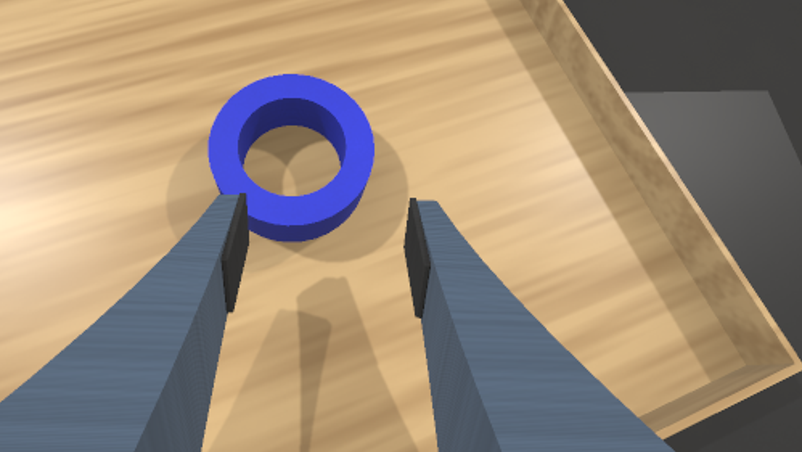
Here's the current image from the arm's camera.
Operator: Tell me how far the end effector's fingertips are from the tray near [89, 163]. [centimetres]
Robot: 8.6
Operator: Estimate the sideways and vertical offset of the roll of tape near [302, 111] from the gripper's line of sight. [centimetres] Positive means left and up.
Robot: (+0.9, +0.7)
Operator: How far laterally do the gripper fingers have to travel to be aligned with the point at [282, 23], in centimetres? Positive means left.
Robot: +1.8
